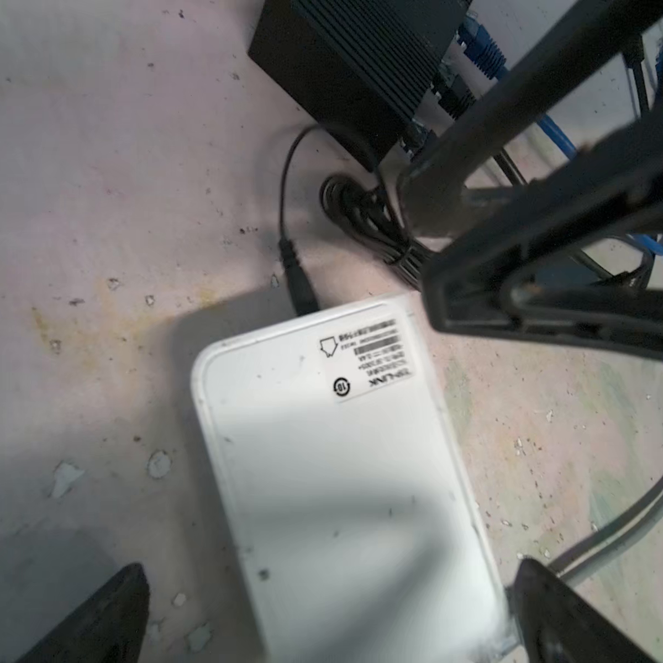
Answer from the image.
Along the camera's axes, how far is it from the black plug @ (300, 290) to the white switch @ (351, 477) in each of left/right, up/down and forward/back?

right: 0.7 inches; down: 2.2 inches; back: 1.4 inches

Hey, how would you shift the black ribbed adapter box @ (351, 62) so it ends up where the black plug @ (300, 290) is? Use the camera's left/right, up/down and forward/back.

left: 0.8 inches; down: 3.1 inches; forward: 0.1 inches

